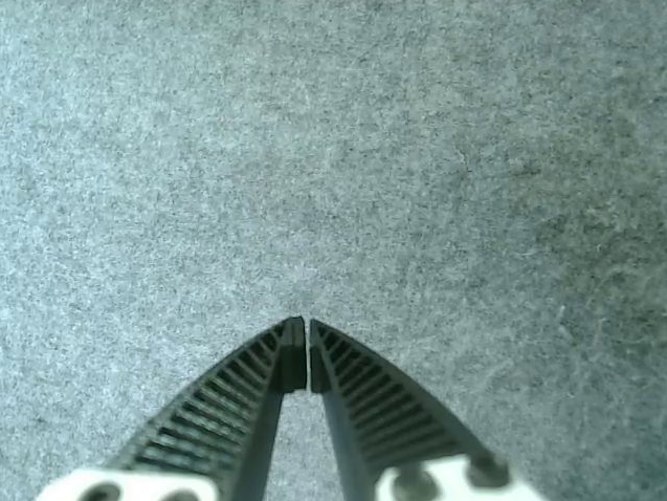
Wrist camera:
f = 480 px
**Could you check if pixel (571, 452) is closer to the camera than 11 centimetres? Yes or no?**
No

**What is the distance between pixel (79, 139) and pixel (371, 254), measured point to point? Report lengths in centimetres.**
Approximately 17 centimetres

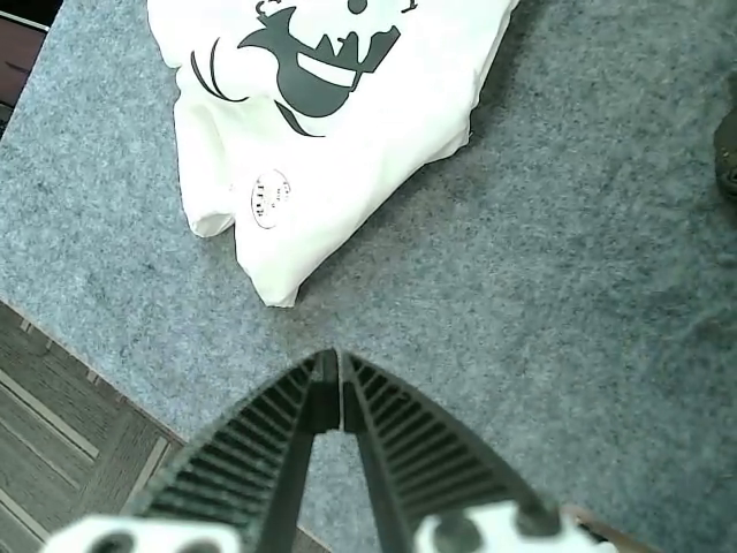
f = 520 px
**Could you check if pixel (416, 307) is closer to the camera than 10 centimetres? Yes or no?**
No

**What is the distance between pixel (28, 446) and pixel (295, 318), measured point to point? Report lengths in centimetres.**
Approximately 80 centimetres

